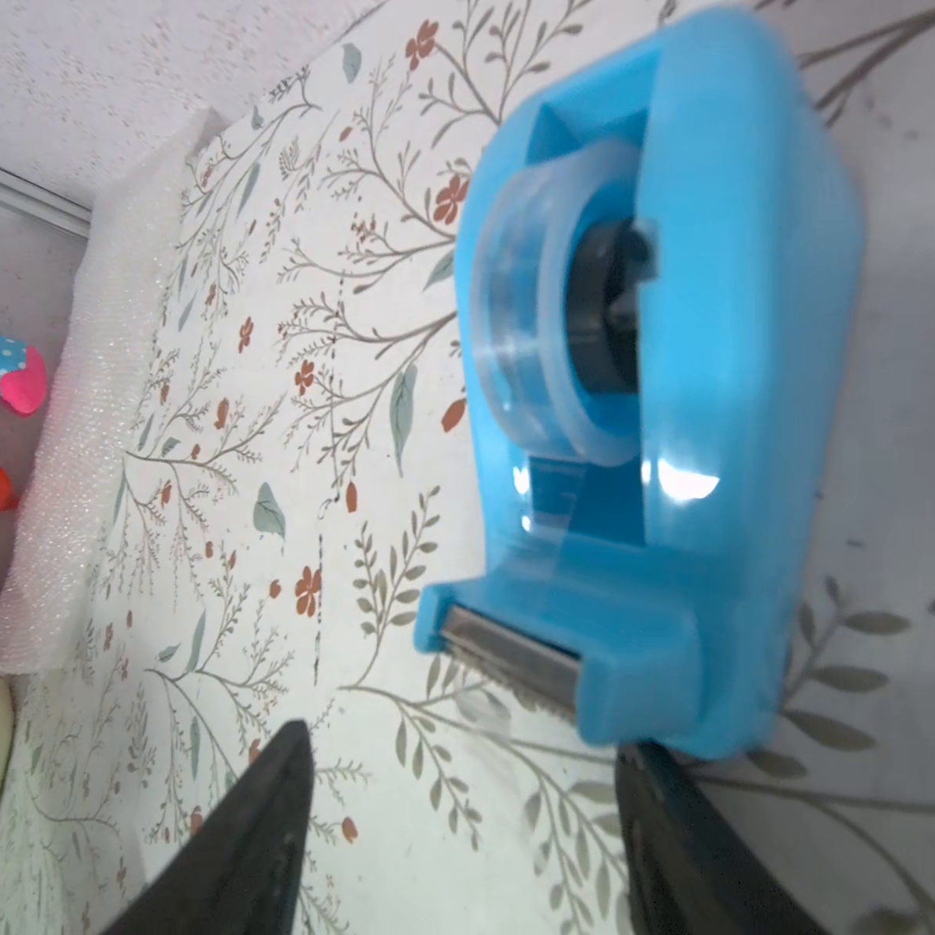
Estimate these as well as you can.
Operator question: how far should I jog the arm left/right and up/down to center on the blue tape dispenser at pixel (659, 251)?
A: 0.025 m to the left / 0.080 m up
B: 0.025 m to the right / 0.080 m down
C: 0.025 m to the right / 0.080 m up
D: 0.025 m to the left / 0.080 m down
C: 0.025 m to the right / 0.080 m up

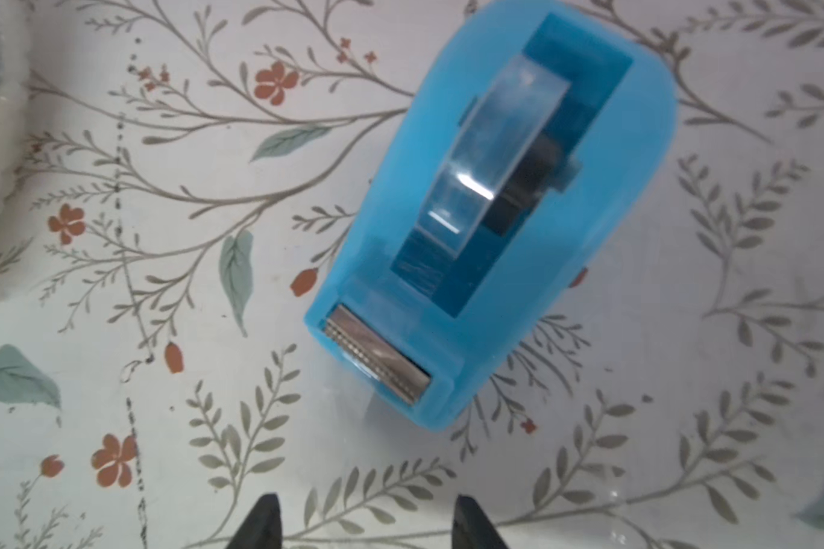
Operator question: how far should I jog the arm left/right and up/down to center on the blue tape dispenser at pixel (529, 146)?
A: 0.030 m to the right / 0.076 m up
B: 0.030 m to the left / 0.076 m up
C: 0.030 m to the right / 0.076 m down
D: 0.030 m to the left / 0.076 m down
A: 0.030 m to the right / 0.076 m up

